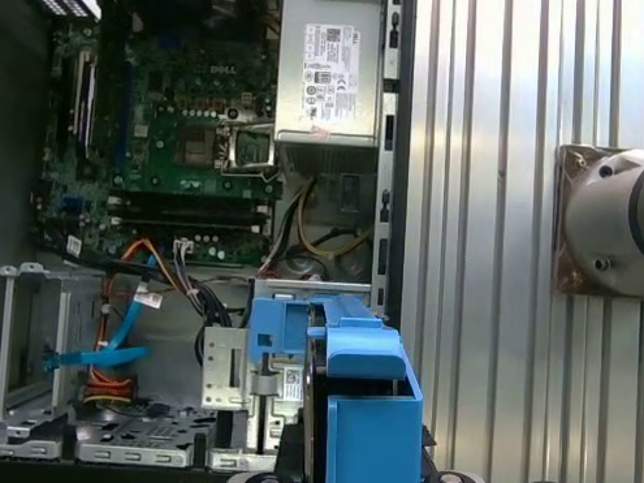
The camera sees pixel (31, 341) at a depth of 531 millimetres.
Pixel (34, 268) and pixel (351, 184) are 304 millimetres apart.
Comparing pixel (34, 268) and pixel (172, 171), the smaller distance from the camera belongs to pixel (34, 268).
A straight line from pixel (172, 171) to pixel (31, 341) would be 232 millimetres long.
